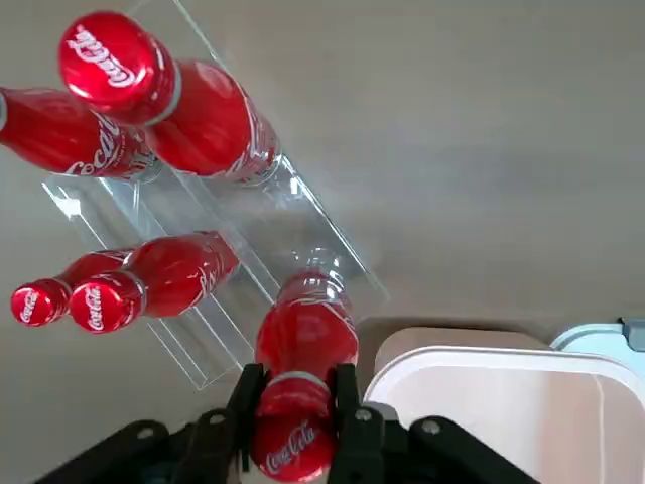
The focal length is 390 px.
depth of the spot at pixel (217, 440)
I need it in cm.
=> 9.8
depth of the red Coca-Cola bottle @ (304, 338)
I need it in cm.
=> 16.3
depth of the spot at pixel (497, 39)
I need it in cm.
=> 41.3
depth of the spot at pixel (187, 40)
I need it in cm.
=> 42.5
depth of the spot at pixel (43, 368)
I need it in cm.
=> 47.0
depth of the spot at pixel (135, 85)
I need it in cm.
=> 11.0
